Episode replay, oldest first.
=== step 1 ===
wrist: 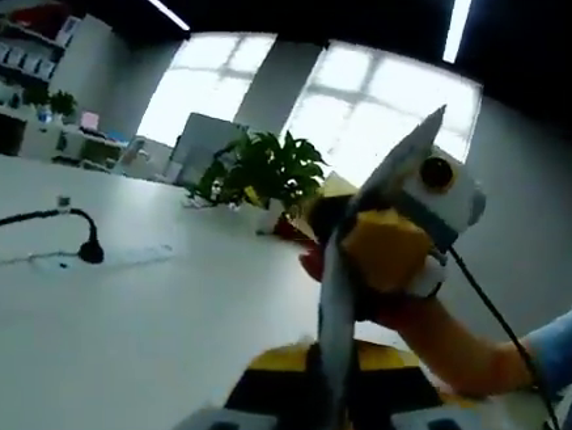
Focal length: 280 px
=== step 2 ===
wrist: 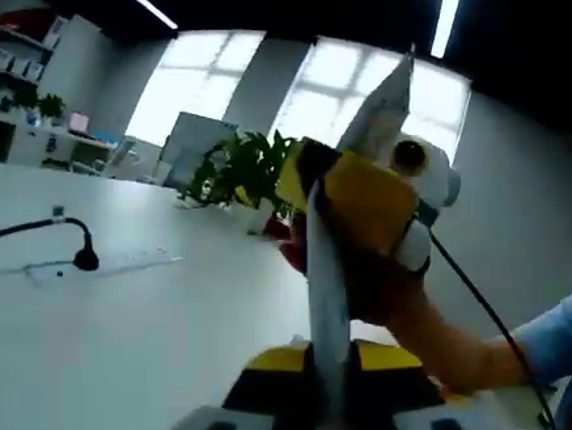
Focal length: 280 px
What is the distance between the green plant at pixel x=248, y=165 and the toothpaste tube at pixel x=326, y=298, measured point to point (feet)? 3 feet
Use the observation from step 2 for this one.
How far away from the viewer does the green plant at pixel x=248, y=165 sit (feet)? 3 feet
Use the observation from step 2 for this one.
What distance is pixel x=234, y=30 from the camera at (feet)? 10 feet
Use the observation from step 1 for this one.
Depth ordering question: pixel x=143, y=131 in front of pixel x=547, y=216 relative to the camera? no
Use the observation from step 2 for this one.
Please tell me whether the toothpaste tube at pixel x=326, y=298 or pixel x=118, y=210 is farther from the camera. pixel x=118, y=210
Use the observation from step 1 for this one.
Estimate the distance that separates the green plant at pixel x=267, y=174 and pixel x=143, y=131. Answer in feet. 11 feet
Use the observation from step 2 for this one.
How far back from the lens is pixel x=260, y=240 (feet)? 3 feet
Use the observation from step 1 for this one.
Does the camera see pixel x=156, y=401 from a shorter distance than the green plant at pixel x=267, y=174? yes
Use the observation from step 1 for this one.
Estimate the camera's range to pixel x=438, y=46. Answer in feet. 7 feet
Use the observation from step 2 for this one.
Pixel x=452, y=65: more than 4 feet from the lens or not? yes
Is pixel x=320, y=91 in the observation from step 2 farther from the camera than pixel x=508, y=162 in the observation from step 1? yes
